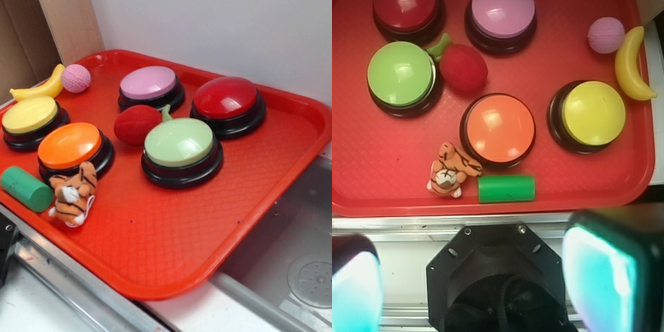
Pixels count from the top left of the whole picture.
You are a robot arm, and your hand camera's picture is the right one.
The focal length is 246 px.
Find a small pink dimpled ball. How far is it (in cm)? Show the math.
Position in the image: (606, 35)
Edges: (587, 35), (624, 35)
Size in pixels = 624 - 587 = 37 px
True size ≈ 4.1 cm
Depth = focal length · true size / size in pixels = 246 · 4.1 / 37 = 27.3 cm
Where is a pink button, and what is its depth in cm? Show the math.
Position in the image: (503, 10)
Edges: (471, 10), (534, 10)
Size in pixels = 534 - 471 = 63 px
True size ≈ 7.2 cm
Depth = focal length · true size / size in pixels = 246 · 7.2 / 63 = 28.1 cm
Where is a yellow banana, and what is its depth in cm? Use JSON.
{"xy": [632, 63], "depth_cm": 27.3}
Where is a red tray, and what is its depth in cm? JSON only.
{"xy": [345, 173], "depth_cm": 28.9}
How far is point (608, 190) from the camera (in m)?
0.295
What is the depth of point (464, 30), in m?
0.295
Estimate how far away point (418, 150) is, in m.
0.291
